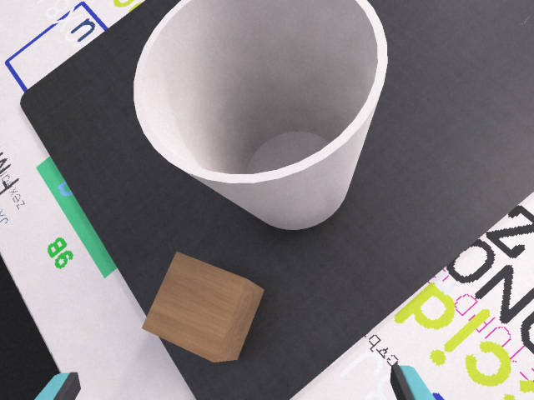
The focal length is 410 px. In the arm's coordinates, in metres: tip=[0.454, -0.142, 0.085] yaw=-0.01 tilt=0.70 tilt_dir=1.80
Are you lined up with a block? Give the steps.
Block: pixel (204, 309)
Going straight down, the gripper lands at: (287, 363)
Offset right in the image ≈ -0.030 m
Offset up in the image ≈ 0.024 m
Image right, in the arm's axes = (cos(yaw), sin(yaw)) = (cos(-0.01), sin(-0.01)) = (1.000, -0.010)
Image up, in the arm's axes = (-sin(yaw), cos(yaw)) = (0.010, 1.000)
Move = offset right · image right + offset up · image up = -0.030 · (1.000, -0.010) + 0.024 · (0.010, 1.000) = (-0.030, 0.024) m
Goal = tip + move = (0.454, -0.142) + (-0.030, 0.024) = (0.424, -0.118) m
Distance to move = √((-0.030)² + 0.024²) = 0.038 m
Lined up (within 0.02 m)? 0.038 ≥ 0.02, so no
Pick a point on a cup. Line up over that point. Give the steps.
Cup: pixel (264, 99)
Going straight down, the gripper lands at: (287, 363)
Offset right in the image ≈ 0.000 m
Offset up in the image ≈ 0.131 m
Image right, in the arm's axes = (cos(yaw), sin(yaw)) = (cos(-0.01), sin(-0.01)) = (1.000, -0.010)
Image up, in the arm's axes = (-sin(yaw), cos(yaw)) = (0.010, 1.000)
Move = offset right · image right + offset up · image up = 0.000 · (1.000, -0.010) + 0.131 · (0.010, 1.000) = (0.001, 0.131) m
Goal = tip + move = (0.454, -0.142) + (0.001, 0.131) = (0.455, -0.011) m
Distance to move = √(0.001² + 0.131²) = 0.131 m
Lined up before the move (within 0.02 m)? 0.131 ≥ 0.02, so no
